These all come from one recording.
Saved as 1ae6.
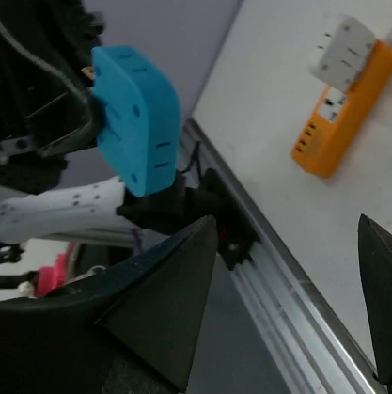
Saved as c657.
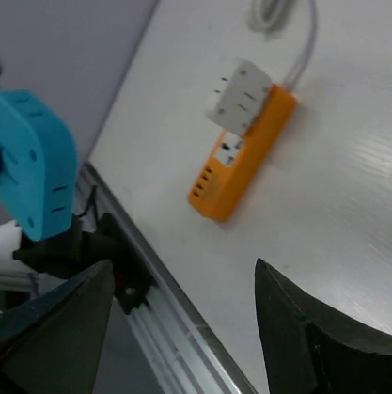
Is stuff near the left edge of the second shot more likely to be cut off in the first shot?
no

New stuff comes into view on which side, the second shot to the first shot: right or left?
left

